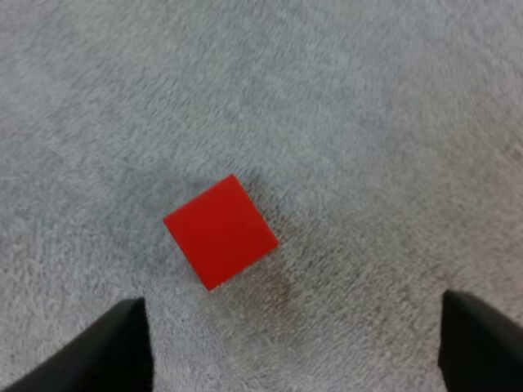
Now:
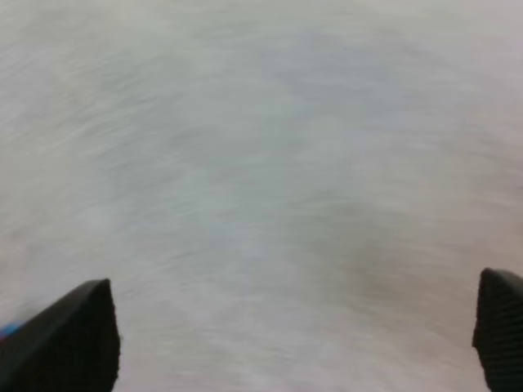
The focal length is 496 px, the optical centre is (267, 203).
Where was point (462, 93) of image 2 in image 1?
out of view
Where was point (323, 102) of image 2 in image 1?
out of view
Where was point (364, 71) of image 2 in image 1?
out of view
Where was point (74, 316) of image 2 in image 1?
on the gripper
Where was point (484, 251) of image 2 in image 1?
[381, 40]
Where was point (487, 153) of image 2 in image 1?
out of view
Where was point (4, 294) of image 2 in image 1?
out of view
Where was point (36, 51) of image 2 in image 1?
out of view
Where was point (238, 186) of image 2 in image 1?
out of view
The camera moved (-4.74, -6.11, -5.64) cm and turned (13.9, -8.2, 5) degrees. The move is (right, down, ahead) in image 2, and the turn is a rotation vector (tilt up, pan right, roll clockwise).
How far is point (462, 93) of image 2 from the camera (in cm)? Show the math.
Same point in image 1: out of view, so can't triangulate
Depth by eye: about 36.9 cm
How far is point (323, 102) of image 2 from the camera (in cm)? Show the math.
Same point in image 1: out of view, so can't triangulate
Depth by eye: about 38.6 cm
